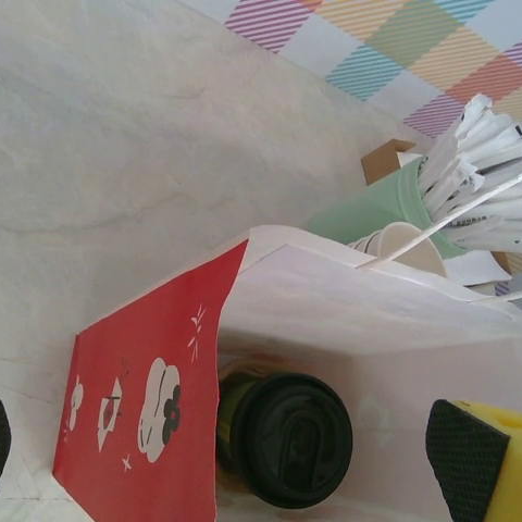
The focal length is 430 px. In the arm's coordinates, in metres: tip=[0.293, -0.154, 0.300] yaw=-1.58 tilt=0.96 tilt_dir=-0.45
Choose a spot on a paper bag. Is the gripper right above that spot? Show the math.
Paper bag: at (398, 337)
Going straight down, the gripper lands at: (19, 431)
Gap right in the picture ≈ 0.196 m
Gap up in the picture ≈ 0.057 m
Picture right, in the arm's axes = (cos(yaw), sin(yaw)) = (cos(-1.58), sin(-1.58)) = (-0.009, -1.000)
Picture up, in the arm's axes = (-sin(yaw), cos(yaw)) = (1.000, -0.009)
Move = gap right * picture right + gap up * picture up = 0.196 * (-0.009, -1.000) + 0.057 * (1.000, -0.009) = (0.055, -0.197) m
New position = tip + move = (0.293, -0.154) + (0.055, -0.197) = (0.348, -0.351) m
Distance to move = sqrt(0.055^2 + (-0.197)^2) = 0.205 m
Lined up (within 0.02 m)? 0.205 >= 0.02, so no
